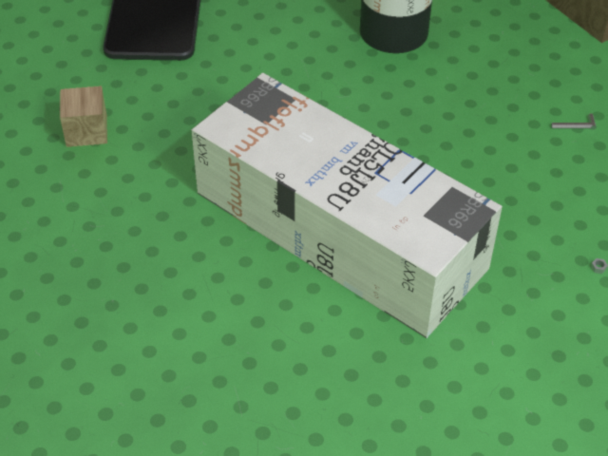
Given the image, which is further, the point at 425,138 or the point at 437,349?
the point at 425,138

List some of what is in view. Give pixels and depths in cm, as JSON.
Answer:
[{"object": "hex key", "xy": [577, 124], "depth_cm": 90.7}]

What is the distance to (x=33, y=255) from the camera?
82.3cm

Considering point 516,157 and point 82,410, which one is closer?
point 82,410

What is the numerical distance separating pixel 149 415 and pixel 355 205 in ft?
0.636

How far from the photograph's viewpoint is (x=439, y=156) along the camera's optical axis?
0.889 metres

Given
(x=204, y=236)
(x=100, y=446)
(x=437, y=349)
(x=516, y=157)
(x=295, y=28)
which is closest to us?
(x=100, y=446)

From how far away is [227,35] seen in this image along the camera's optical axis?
0.982 metres

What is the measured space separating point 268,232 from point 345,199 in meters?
0.084

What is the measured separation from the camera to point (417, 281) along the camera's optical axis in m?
0.741

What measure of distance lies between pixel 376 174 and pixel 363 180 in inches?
0.42

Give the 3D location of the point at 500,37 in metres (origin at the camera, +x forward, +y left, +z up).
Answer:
(0.983, -0.170, 0.165)

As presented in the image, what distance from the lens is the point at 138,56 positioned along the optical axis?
3.138ft

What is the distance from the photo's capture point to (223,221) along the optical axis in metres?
0.844

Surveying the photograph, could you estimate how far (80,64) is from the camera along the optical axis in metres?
0.957

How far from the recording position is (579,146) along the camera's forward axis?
897mm

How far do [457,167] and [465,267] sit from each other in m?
0.136

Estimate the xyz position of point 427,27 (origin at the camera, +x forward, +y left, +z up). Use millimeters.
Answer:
(969, -106, 171)
